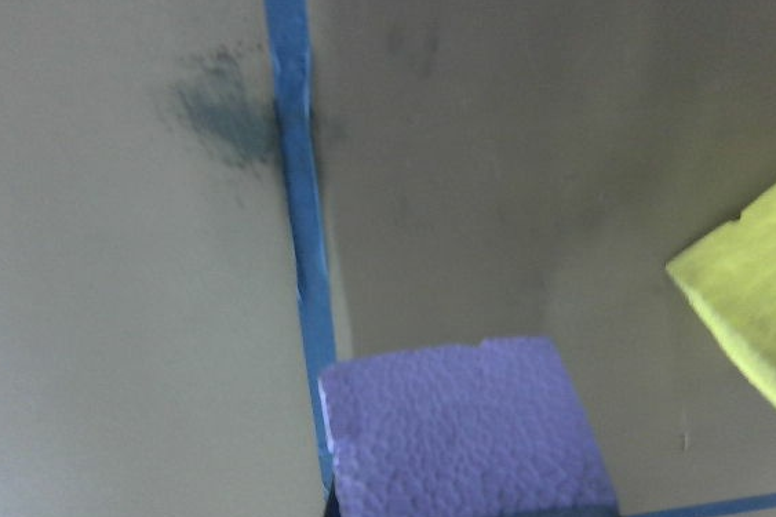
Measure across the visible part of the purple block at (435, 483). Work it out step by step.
Real span ~ 5.3 cm
Edges: (337, 496), (603, 462)
Span in pixels = sqrt((603 - 337)**2 + (496 - 462)**2) = 268 px
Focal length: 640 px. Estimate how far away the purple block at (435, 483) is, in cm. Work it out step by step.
Depth = focal length * real span / span in pixels = 640 * 5.3 / 268 = 12.7 cm
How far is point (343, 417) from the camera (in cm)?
13.8
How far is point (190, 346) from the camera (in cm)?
19.9
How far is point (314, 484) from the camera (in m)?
0.24
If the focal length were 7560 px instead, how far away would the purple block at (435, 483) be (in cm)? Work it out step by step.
Depth = focal length * real span / span in pixels = 7560 * 5.3 / 268 = 149.5 cm
